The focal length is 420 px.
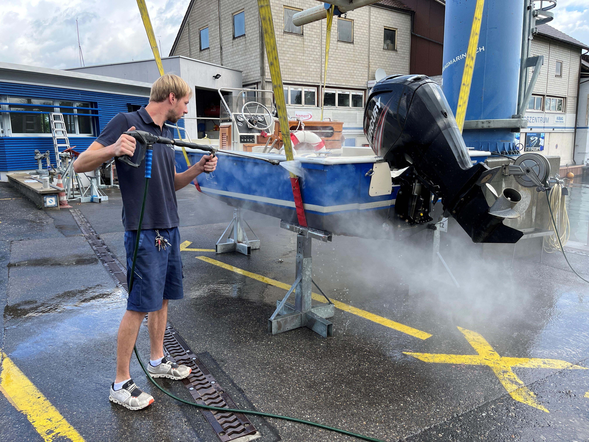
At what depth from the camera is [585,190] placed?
17.6 m

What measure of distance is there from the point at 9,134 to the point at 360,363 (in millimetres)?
12341

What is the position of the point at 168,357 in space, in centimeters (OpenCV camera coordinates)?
(-85, 92, 283)

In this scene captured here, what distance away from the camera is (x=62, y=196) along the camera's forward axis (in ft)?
28.3

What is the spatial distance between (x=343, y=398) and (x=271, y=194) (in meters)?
1.70

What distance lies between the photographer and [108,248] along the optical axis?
5605mm

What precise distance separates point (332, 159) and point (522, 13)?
13.0 ft

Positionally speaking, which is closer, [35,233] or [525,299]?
[525,299]

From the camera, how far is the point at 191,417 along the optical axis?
7.25ft

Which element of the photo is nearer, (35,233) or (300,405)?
(300,405)

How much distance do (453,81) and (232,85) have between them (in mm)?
13254

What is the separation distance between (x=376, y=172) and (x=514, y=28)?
11.7ft

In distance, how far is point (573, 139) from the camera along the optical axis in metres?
25.9

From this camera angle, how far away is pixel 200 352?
291 cm

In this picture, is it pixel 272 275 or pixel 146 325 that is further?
pixel 272 275

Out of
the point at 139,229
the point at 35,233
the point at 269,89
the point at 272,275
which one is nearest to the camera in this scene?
the point at 139,229

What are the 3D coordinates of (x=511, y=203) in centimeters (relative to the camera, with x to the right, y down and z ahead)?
(128, -10, 247)

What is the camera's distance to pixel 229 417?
2193 millimetres

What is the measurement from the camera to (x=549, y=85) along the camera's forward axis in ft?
75.7

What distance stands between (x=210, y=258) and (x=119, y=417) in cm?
311

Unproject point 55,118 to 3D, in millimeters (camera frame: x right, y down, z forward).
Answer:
(-6801, -2926, 11914)

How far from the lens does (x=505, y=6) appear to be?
5.02 m

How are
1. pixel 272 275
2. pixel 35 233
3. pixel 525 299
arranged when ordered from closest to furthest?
pixel 525 299, pixel 272 275, pixel 35 233
